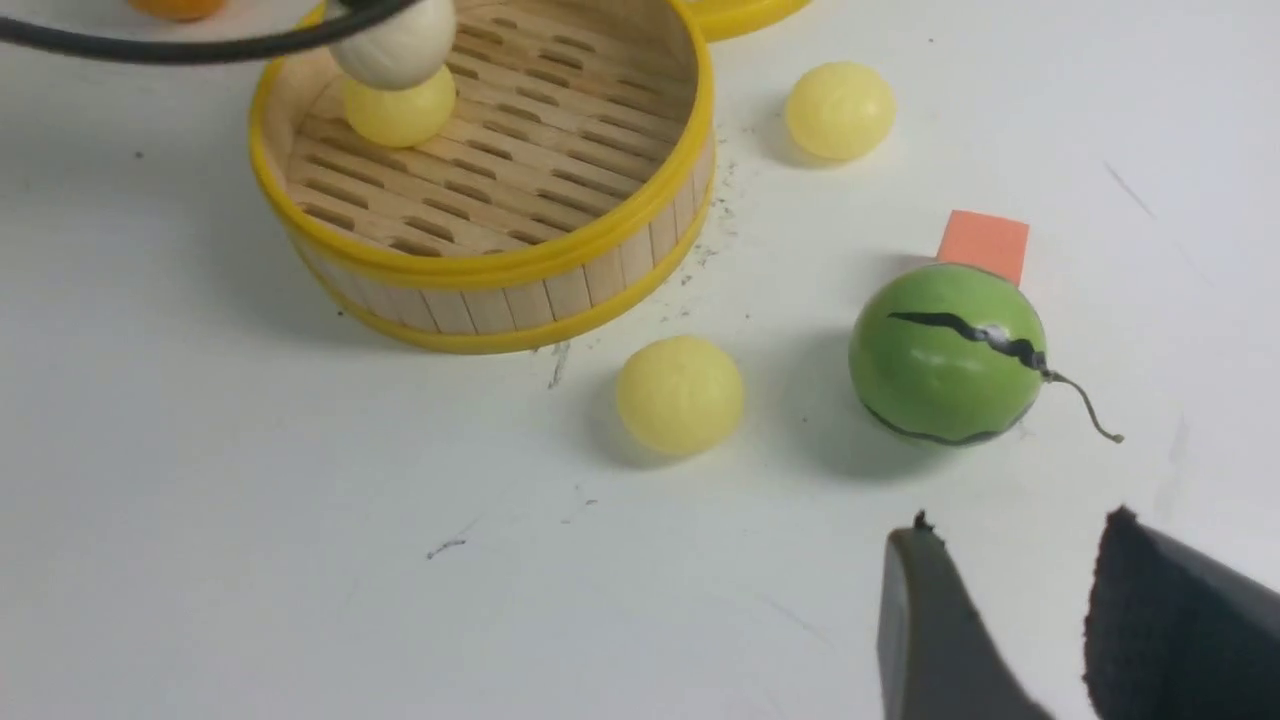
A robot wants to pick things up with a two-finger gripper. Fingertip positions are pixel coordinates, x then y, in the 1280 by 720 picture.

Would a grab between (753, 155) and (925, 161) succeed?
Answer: No

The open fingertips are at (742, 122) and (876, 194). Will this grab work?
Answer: No

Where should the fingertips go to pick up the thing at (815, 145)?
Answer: [[774, 88], [903, 165]]

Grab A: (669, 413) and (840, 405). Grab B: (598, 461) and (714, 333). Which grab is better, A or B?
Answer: B

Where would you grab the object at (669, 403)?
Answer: [[596, 418], [765, 404]]

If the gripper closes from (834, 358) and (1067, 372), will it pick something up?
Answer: Yes

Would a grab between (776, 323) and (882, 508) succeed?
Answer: No

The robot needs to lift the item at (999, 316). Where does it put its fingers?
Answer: [[839, 323], [1062, 403]]

